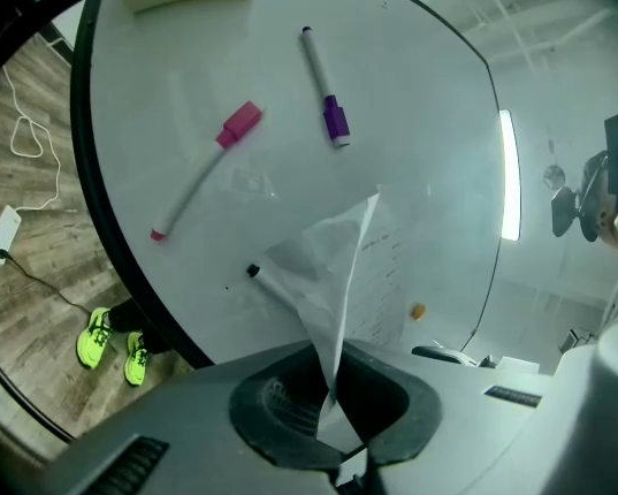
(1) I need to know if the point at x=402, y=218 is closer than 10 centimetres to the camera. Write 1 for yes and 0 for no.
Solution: 0
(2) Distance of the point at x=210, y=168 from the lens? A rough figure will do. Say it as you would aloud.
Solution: Eleven centimetres.
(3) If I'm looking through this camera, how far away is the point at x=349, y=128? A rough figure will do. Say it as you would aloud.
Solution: Fourteen centimetres.
